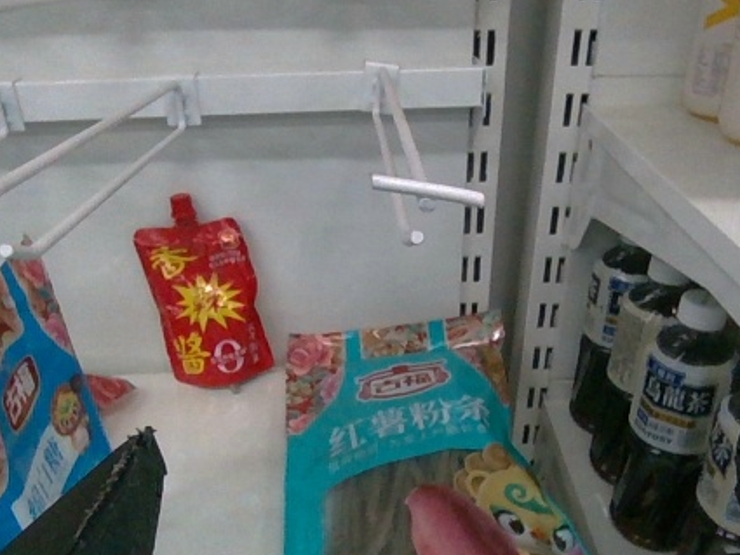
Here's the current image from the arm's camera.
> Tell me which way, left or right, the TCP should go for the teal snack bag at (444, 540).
right
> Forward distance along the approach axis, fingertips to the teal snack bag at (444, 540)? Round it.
8 inches
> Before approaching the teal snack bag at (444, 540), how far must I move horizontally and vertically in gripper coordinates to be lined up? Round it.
1 inch to the right; 11 inches down
